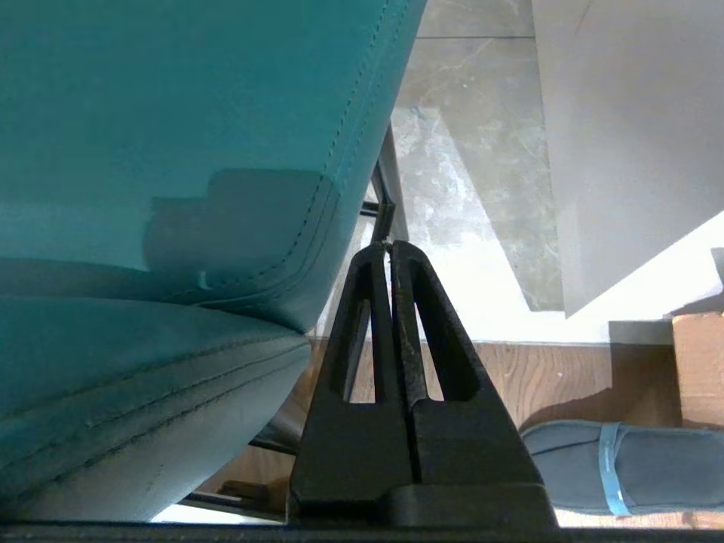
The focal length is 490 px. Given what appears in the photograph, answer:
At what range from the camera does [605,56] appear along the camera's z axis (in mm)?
626

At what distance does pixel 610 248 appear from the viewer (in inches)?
23.15

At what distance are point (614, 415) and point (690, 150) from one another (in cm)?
40.4

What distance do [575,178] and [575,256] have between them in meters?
0.115

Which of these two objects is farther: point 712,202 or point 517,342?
point 517,342

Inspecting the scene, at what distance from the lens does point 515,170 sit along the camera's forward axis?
816 millimetres

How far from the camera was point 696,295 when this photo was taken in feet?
2.018

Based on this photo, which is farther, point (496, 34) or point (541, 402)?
point (496, 34)

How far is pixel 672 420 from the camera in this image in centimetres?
67.1

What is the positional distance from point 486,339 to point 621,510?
269 millimetres

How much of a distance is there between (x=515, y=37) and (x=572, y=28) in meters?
0.174

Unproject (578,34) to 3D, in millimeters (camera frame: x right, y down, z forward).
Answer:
(318, -348, 719)

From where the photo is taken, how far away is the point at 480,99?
34.16 inches

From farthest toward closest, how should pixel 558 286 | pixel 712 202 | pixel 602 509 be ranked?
pixel 558 286 → pixel 602 509 → pixel 712 202

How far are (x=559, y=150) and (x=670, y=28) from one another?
1.012 ft

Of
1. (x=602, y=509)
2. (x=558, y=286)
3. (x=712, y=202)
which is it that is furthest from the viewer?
(x=558, y=286)

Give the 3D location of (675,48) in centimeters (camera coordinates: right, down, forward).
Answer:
(29.6, -21.0, 46.3)

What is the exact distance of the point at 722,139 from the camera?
0.386 meters

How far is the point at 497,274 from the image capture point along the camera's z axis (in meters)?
0.763

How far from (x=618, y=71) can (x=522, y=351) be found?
15.34 inches

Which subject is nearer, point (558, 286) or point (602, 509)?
point (602, 509)

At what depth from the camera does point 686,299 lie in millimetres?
618

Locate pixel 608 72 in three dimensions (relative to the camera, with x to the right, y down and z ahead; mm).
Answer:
(307, -249, 613)
